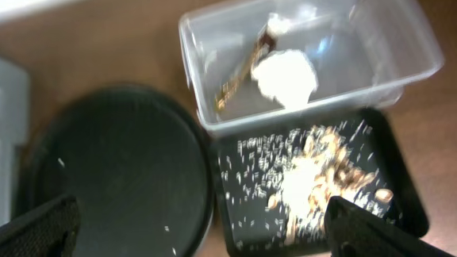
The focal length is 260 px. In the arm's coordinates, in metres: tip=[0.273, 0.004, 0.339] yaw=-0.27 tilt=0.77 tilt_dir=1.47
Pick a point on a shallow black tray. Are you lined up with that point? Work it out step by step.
Shallow black tray: pixel (405, 214)
Where the gripper would land, going straight down: (236, 202)
Gap right in the picture ≈ 0.244 m
Gap up in the picture ≈ -0.016 m
Picture right, in the arm's axes = (cos(yaw), sin(yaw)) = (cos(-0.27), sin(-0.27)) = (0.964, -0.267)
Picture up, in the arm's axes = (-sin(yaw), cos(yaw)) = (0.267, 0.964)
Move = gap right × picture right + gap up × picture up = 0.244 × (0.964, -0.267) + (-0.016) × (0.267, 0.964) = (0.231, -0.081) m
Target = tip + move = (0.273, 0.004) + (0.231, -0.081) = (0.504, -0.077) m
Length of the move = √(0.231² + (-0.081)²) = 0.245 m
Lined up (within 0.02 m)? 0.245 ≥ 0.02, so no
